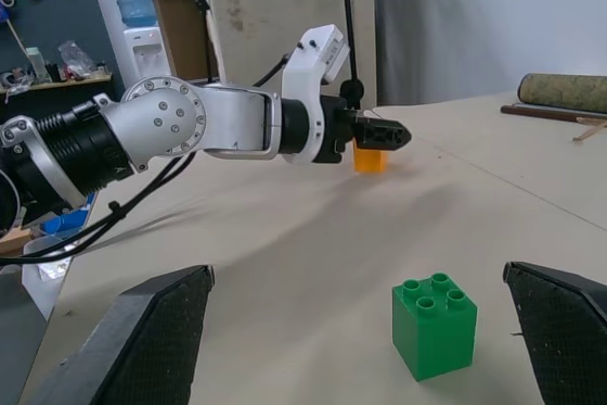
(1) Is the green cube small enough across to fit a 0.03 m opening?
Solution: No.
